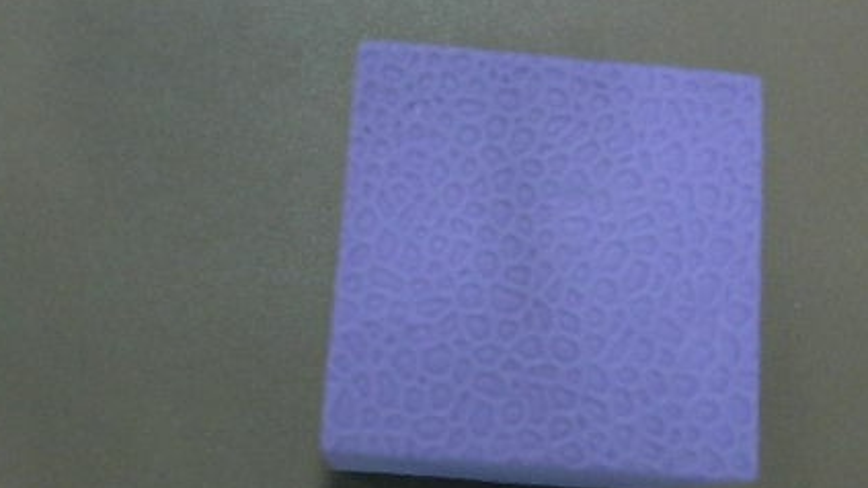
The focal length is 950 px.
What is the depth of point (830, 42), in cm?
21.0
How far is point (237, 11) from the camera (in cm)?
20.4
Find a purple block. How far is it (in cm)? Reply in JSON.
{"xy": [544, 318], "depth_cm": 13.6}
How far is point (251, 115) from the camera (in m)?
0.20
